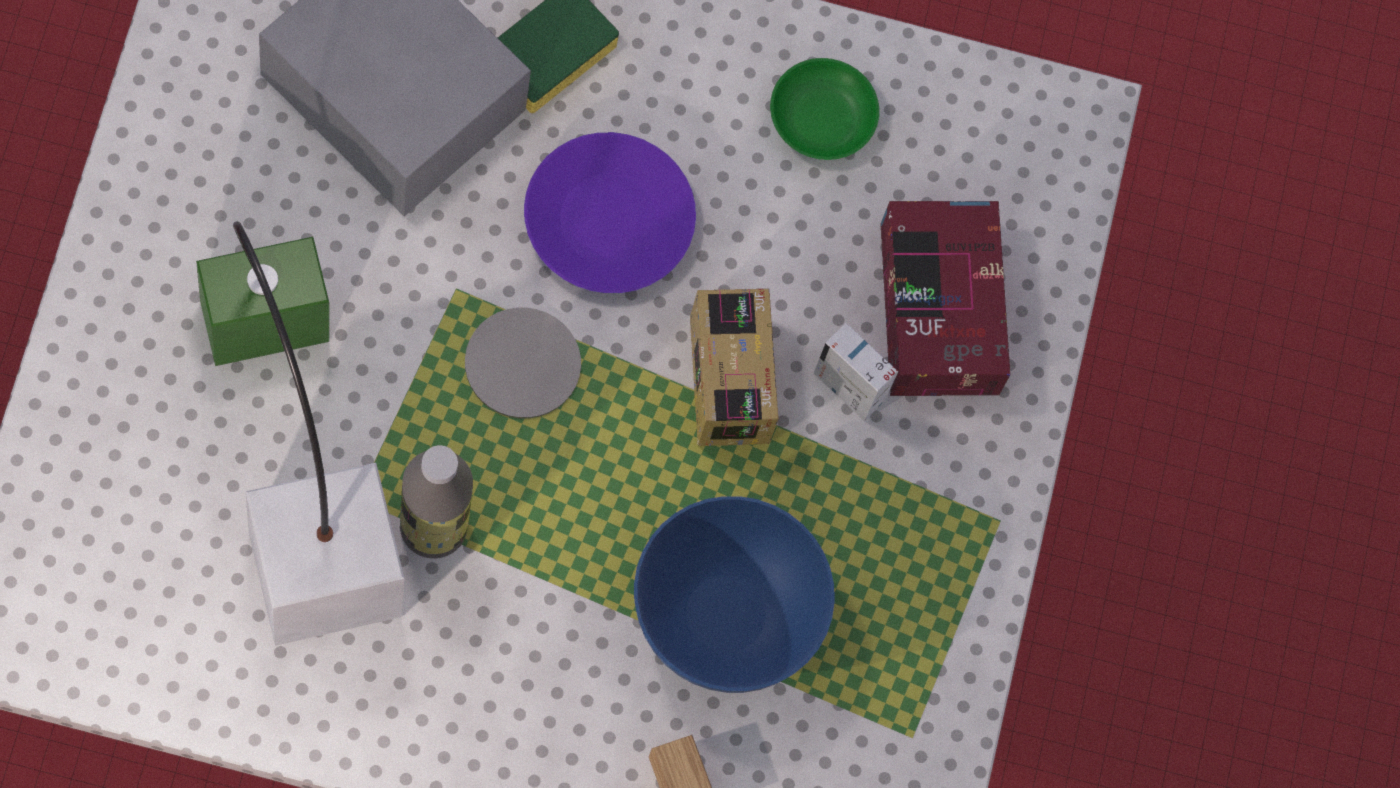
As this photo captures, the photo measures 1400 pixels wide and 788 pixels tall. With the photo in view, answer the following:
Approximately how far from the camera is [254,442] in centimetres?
323.5

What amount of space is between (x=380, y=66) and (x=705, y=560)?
528 mm

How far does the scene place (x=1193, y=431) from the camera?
13.738 feet

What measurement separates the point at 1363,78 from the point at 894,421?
50.46 inches

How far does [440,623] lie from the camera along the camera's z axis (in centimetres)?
320.0

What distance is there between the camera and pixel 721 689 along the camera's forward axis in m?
3.128

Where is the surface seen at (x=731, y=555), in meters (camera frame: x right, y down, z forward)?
(0.028, 0.143, 3.233)

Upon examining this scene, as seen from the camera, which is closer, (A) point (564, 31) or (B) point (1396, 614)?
(A) point (564, 31)

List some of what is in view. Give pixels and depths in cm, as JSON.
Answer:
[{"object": "box", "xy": [945, 298], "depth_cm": 327.7}, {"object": "coaster", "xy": [522, 363], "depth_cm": 327.8}]

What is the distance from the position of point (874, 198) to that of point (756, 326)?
0.687 ft

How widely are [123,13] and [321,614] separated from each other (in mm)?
1318

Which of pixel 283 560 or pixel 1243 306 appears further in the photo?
pixel 1243 306

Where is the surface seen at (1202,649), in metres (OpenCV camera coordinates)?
(0.566, 0.288, 4.106)

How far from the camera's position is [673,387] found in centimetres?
328.8

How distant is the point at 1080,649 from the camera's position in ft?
13.427

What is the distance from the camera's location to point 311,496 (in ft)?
10.132

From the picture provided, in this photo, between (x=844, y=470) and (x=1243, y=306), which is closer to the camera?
(x=844, y=470)

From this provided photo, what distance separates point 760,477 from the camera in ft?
10.727
